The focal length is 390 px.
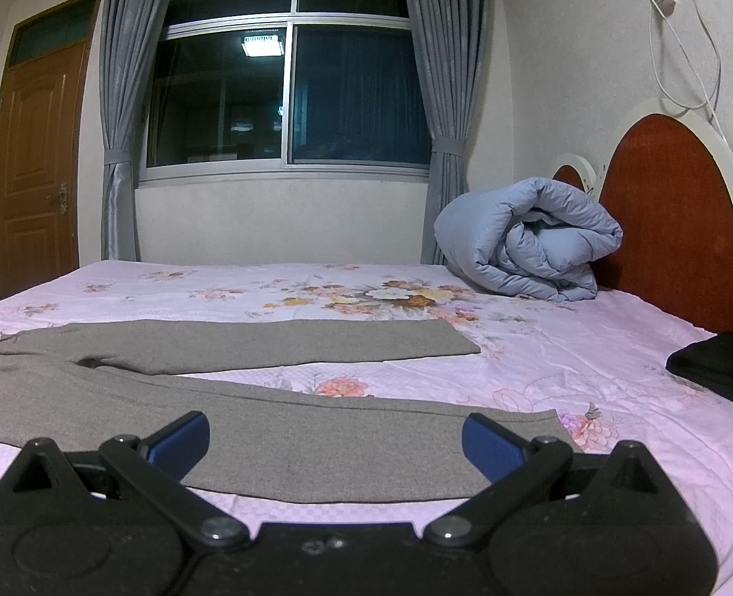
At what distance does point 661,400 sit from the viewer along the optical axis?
1.391 feet

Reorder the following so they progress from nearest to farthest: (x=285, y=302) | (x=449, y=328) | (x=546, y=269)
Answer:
(x=449, y=328), (x=285, y=302), (x=546, y=269)

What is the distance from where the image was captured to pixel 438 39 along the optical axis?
5.559ft

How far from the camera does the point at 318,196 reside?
6.306 feet

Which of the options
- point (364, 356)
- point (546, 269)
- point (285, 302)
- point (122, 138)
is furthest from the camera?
point (122, 138)

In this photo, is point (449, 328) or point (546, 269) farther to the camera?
point (546, 269)

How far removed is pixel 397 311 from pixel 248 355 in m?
0.374

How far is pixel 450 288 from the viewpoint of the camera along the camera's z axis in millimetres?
1102

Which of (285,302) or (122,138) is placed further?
(122,138)

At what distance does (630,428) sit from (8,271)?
295.5 centimetres

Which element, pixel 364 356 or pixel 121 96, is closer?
pixel 364 356

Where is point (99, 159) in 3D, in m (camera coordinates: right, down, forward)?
(-1.455, -0.810, 1.683)

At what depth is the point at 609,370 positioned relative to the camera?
53.2 cm

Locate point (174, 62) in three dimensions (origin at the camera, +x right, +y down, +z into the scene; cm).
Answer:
(-105.8, -137.4, 172.2)

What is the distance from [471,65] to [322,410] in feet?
6.596

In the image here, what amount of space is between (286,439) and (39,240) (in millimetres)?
2387

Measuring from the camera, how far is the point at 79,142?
1.642 m

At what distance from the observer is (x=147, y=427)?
338mm

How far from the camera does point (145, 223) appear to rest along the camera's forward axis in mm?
1824

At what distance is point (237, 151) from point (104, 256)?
886 mm

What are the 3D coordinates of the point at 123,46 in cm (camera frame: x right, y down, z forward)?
(-124.3, -138.2, 144.1)

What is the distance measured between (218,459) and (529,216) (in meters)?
0.975

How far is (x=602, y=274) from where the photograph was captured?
1128 millimetres
